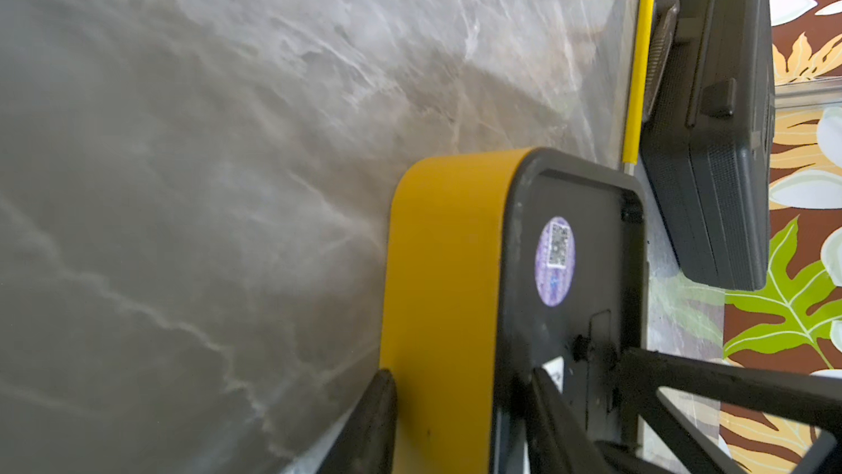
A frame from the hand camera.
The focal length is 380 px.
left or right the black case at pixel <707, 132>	right
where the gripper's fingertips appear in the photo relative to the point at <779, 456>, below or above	above
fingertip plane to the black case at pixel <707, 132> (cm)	16.6
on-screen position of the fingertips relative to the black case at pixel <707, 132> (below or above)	below
